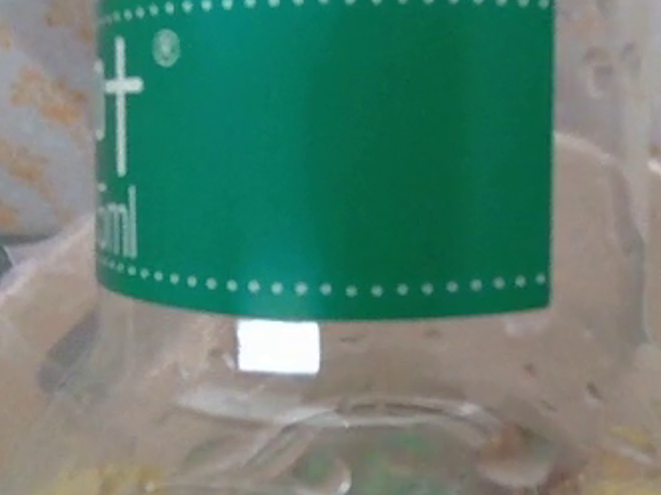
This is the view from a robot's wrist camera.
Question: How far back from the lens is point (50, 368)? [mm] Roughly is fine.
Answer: 249 mm.

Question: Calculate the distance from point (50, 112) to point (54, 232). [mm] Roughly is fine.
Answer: 171 mm.

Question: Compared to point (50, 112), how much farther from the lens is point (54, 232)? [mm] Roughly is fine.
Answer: 145 mm.

